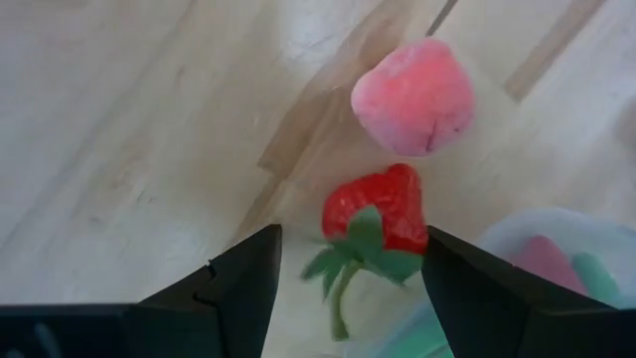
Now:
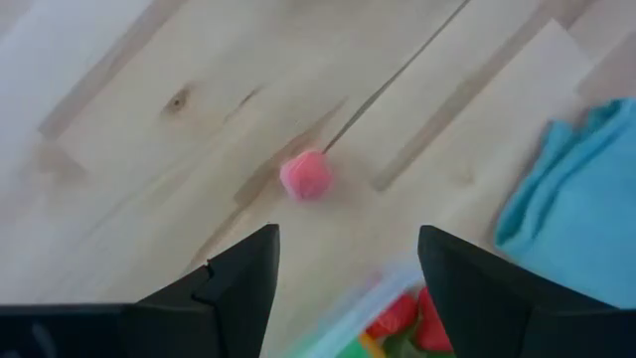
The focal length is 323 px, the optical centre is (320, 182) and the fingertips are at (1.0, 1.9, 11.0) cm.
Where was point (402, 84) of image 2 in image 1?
out of view
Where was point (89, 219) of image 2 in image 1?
out of view
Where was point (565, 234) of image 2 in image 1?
out of view
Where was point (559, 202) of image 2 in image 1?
out of view
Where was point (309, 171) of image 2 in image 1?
[436, 89]
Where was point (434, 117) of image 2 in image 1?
out of view
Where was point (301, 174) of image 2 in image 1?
[418, 96]
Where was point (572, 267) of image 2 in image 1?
out of view
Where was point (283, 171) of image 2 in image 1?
[359, 92]
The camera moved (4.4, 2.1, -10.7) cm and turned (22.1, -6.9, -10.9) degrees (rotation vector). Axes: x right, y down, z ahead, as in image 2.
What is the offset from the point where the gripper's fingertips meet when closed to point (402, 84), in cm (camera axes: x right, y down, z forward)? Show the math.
Match in image 1: out of view, so can't triangulate
Depth ≈ 20.3 cm
Right of the camera = (x - centre x) * depth / focal length = (402 - 320) * 20.3 / 323 = 5.2 cm
Down from the camera = (y - centre y) * depth / focal length = (84 - 182) * 20.3 / 323 = -6.2 cm
From the fingertips = (right, down, depth) - fingertips = (5.2, -6.2, 20.3) - (1.0, 1.9, 11.0) = (4.2, -8.1, 9.3) cm
Would closing now pinch that exact spot? no
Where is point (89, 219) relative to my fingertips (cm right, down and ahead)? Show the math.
Match in image 1: out of view, so can't triangulate
Depth ≈ 19.5 cm
Right of the camera ≈ -14.1 cm
Down from the camera ≈ 2.3 cm
From the fingertips = (right, down, depth) - fingertips = (-14.1, 2.3, 19.5) - (1.0, 1.9, 11.0) = (-15.1, 0.4, 8.5) cm
Would closing now pinch that exact spot? no
